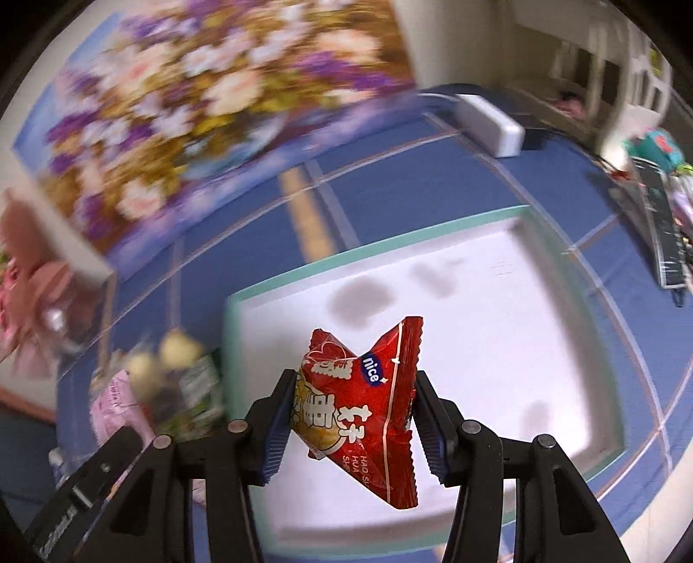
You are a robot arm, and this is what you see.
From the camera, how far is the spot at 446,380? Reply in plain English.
The distance from the camera to the spot at 446,380 is 177 mm.
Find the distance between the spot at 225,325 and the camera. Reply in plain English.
The spot at 225,325 sits 257 mm from the camera.
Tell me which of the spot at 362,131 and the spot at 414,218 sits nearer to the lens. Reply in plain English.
Between the spot at 362,131 and the spot at 414,218, the one that comes first in depth is the spot at 414,218.
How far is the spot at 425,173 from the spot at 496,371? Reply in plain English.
The vector from the spot at 425,173 to the spot at 496,371 has a length of 215 mm.
